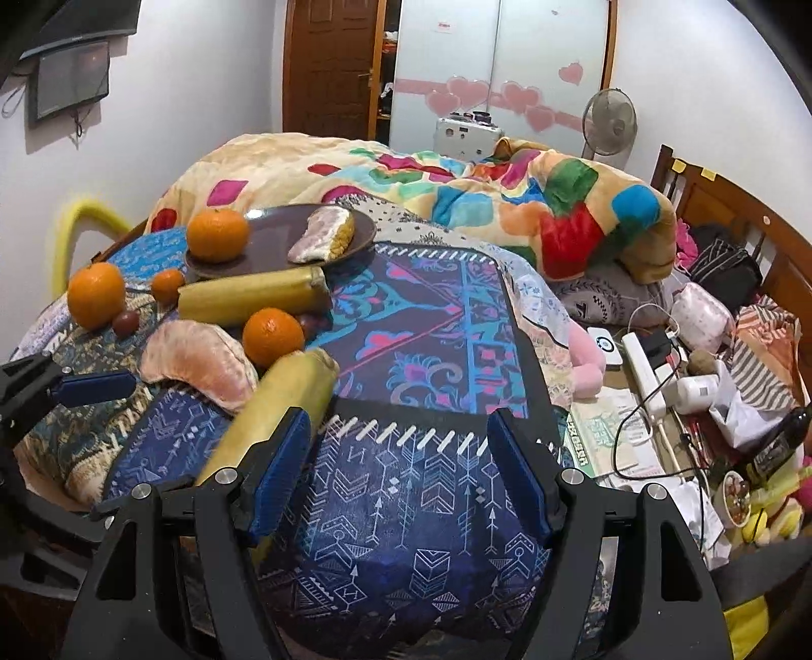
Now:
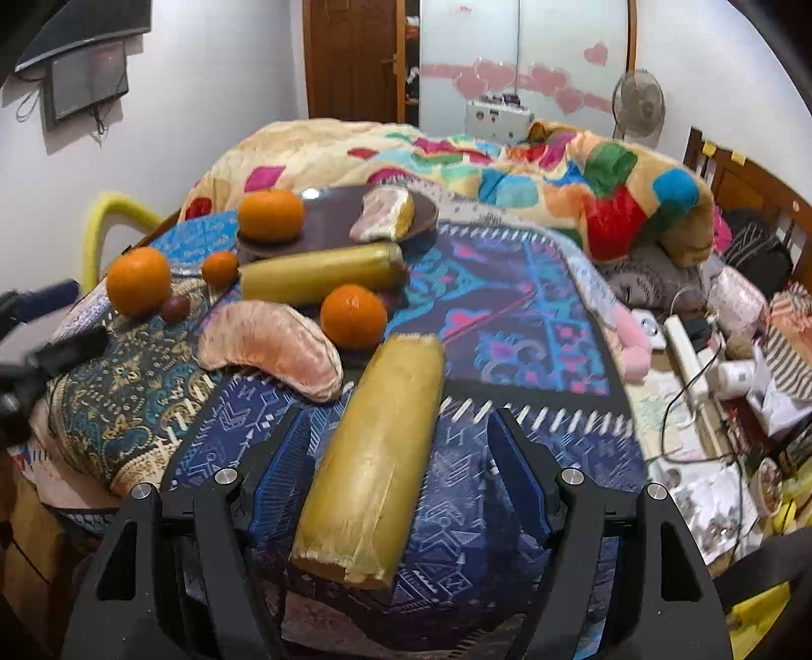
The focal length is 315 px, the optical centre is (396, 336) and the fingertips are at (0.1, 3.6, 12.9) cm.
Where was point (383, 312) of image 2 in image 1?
[300, 335]
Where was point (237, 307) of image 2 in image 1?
[173, 326]
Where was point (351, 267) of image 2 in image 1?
[277, 290]
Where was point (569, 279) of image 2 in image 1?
[503, 300]
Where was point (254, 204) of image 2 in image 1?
[200, 225]
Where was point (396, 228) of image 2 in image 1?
[331, 250]
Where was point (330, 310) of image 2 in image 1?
[249, 331]
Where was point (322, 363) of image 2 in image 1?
[240, 381]
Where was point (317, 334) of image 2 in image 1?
[239, 354]
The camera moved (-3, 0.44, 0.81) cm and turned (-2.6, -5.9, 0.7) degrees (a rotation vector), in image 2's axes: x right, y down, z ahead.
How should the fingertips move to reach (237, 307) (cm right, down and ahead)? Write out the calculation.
In image 1: (173, 326)
Lens distortion: too large to triangulate
Depth ≈ 17.0 cm
Right of the camera ≈ -9.5 cm
Down from the camera ≈ -1.7 cm
Offset = (right, down, depth) − fingertips = (-9.5, -1.7, 17.0) − (0.1, 3.6, 12.9) = (-9.6, -5.3, 4.1) cm
Is that point where the fingertips would close? no
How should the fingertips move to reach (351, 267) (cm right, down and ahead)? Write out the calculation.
In image 1: (277, 290)
Lens distortion: too large to triangulate
Depth ≈ 18.8 cm
Right of the camera = (x − centre x) × depth / focal length = (351 − 396) × 18.8 / 315 = -2.7 cm
Down from the camera = (y − centre y) × depth / focal length = (267 − 336) × 18.8 / 315 = -4.1 cm
Offset = (right, down, depth) − fingertips = (-2.7, -4.1, 18.8) − (0.1, 3.6, 12.9) = (-2.8, -7.7, 5.9) cm
Is that point where the fingertips would close? no
